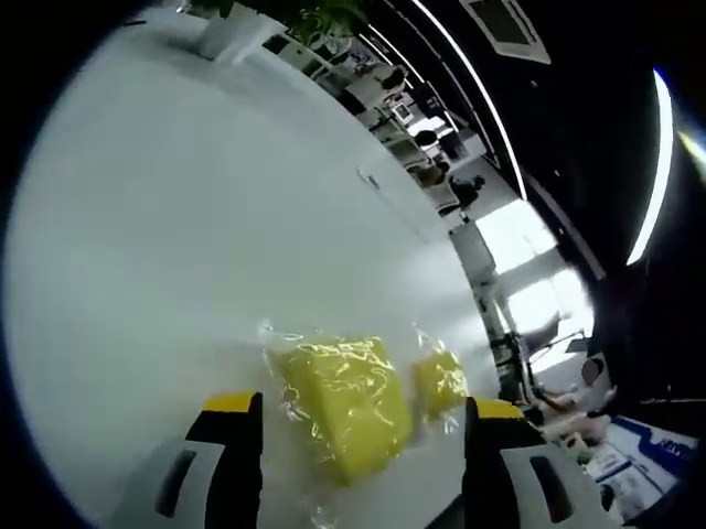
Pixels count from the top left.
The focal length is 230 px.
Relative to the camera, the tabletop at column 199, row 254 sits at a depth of 12.1 cm.
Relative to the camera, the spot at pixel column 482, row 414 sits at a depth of 8.2 cm.
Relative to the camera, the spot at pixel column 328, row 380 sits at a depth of 11.3 cm.
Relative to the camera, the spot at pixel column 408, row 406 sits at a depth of 23.0 cm.
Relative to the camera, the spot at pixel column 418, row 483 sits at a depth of 18.0 cm.
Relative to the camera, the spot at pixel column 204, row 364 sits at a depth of 9.9 cm.
